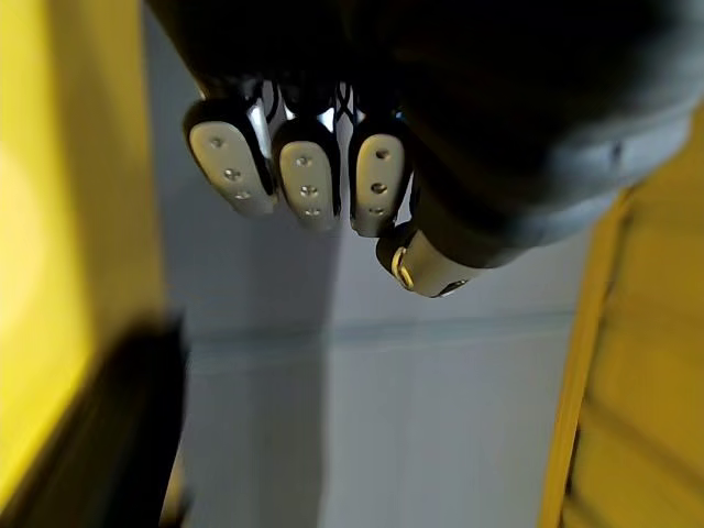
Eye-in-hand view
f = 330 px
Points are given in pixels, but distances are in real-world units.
point-to-point distance point 378,468–point 497,341:
40 centimetres
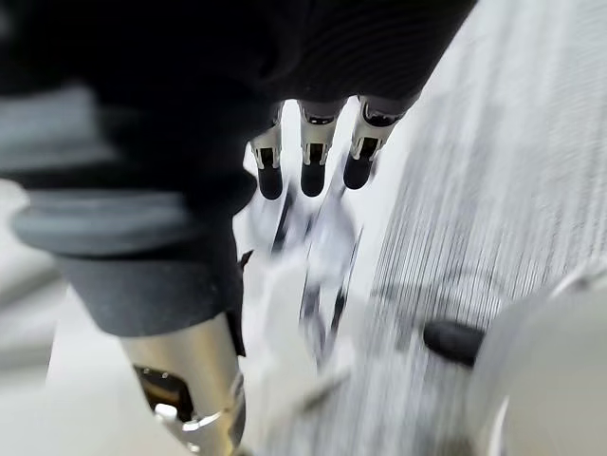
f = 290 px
point-to-point distance point 188,345–point 450,35:
9 centimetres
